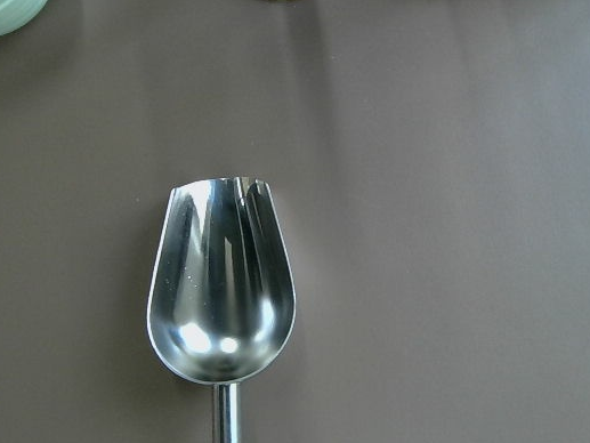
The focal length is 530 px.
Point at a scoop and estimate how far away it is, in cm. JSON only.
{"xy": [221, 292], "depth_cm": 35.4}
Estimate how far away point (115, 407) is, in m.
0.375
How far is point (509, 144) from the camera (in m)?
0.382
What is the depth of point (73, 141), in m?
0.401
